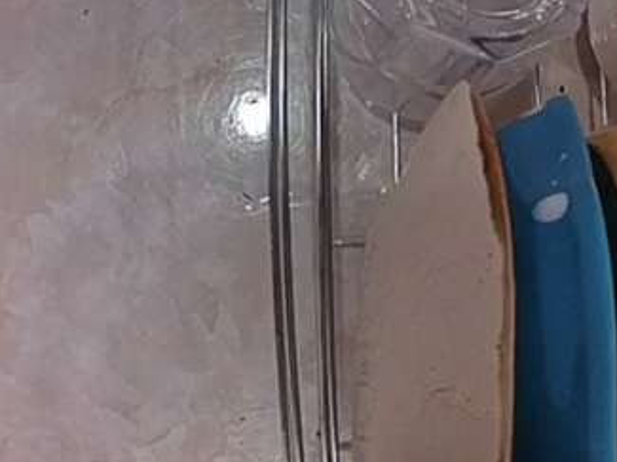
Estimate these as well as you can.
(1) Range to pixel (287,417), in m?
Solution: 0.293m.
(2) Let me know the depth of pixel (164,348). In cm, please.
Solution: 29.2cm.
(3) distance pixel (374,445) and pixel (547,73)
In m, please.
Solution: 0.218m.
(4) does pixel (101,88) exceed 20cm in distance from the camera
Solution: Yep.
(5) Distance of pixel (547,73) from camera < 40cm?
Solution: Yep.
